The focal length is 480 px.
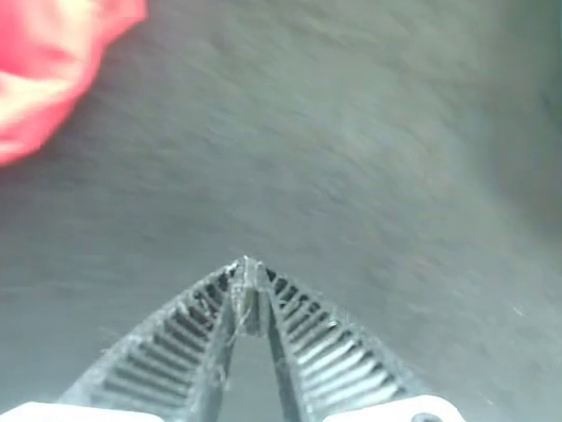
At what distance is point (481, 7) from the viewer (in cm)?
19.1

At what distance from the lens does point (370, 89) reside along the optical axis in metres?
0.18

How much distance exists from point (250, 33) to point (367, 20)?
0.05 meters

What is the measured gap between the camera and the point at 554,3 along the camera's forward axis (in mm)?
195

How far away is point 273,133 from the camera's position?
177 millimetres

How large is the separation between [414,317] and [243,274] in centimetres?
8.6

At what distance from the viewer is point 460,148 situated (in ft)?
0.60

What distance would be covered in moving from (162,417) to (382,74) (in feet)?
0.48

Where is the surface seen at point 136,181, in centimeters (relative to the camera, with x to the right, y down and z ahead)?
(-5.1, -1.1, 17.0)

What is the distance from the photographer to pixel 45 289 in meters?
0.16

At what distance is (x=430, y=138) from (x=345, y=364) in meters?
0.12

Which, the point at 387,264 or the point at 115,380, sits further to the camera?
the point at 387,264

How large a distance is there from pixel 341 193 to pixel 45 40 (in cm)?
11.1

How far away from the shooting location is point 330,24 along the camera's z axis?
0.18 m

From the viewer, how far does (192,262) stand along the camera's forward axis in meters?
0.17

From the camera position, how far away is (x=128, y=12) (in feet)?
0.57

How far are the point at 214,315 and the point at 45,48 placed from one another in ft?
0.35

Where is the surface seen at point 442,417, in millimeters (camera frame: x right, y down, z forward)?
(26, 33, 78)

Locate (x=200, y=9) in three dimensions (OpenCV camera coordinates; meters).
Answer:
(-0.030, -0.075, 0.179)

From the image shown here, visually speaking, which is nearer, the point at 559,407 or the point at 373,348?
the point at 373,348
